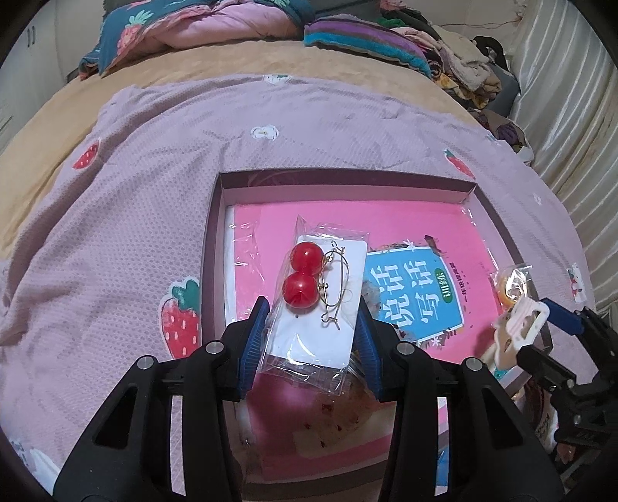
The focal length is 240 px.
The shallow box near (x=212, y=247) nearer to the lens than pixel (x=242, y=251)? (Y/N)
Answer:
Y.
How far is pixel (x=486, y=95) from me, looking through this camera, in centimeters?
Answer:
108.7
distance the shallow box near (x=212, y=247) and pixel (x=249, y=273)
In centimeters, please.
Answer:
3.6
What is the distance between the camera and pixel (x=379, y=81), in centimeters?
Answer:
54.0
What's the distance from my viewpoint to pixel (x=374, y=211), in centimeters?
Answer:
23.1
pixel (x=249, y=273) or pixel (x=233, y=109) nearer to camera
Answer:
pixel (x=249, y=273)
